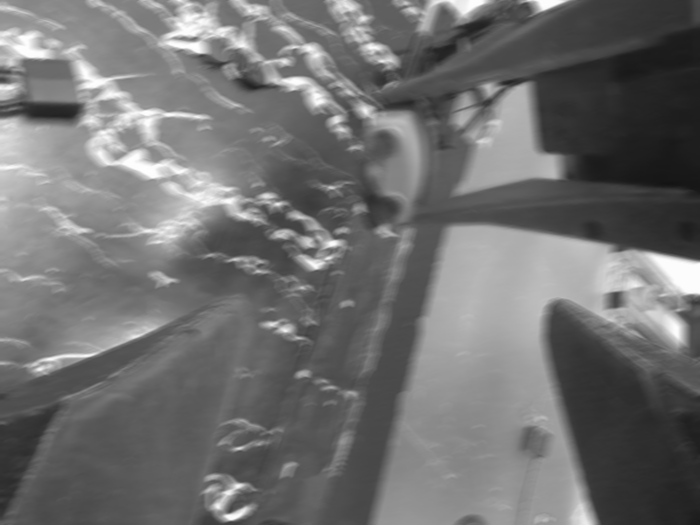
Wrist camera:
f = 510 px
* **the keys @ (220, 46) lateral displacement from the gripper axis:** left: 14.8 centimeters
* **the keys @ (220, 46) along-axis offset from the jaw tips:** 31.4 centimeters
